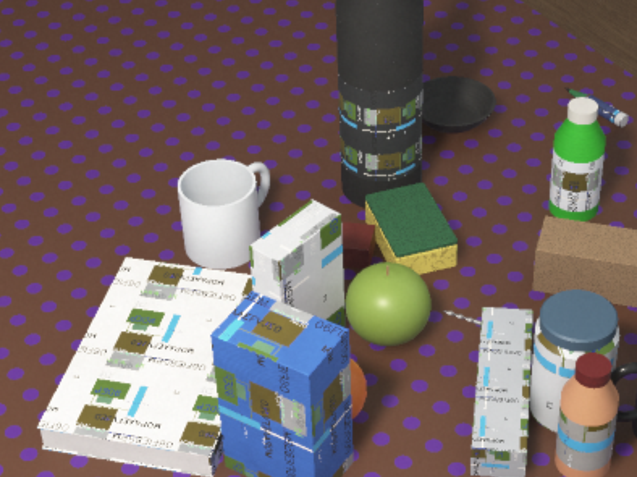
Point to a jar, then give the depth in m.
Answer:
(565, 341), 1.306 m

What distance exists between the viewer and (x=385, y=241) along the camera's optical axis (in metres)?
1.557

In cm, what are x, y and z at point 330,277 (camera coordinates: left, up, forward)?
(-1.1, -3.6, 142.5)

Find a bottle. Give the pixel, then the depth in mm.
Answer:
[587,421], 1287 mm

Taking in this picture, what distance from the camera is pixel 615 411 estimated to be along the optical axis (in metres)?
1.293

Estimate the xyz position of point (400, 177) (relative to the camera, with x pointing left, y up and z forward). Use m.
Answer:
(-0.087, 0.065, 1.613)

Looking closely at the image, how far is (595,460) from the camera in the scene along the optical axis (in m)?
1.319

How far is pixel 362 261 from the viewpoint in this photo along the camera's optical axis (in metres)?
1.559

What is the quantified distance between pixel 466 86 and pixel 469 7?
0.685 feet

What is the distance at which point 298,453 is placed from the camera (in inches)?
50.80

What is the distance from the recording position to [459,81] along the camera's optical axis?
177.5 centimetres

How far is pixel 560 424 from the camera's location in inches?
51.87

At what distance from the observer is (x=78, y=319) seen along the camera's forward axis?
152.3 centimetres
